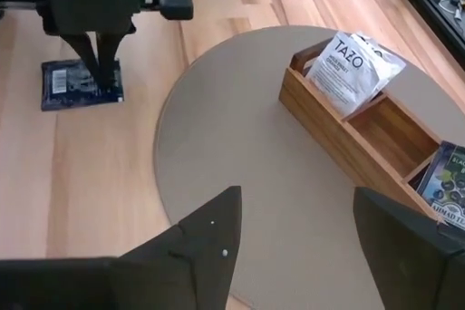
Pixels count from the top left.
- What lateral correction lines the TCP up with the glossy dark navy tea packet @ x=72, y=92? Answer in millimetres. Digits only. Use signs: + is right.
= -223
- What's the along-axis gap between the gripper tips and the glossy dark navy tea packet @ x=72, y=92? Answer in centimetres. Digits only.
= 21.1
